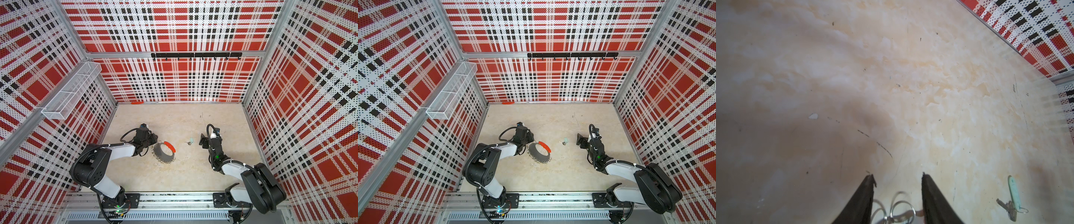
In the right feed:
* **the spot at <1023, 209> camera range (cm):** 22.7
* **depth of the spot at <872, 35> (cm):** 16.7
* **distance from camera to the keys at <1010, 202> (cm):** 21.4
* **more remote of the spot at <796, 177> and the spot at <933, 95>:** spot at <933, 95>
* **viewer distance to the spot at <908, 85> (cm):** 17.5
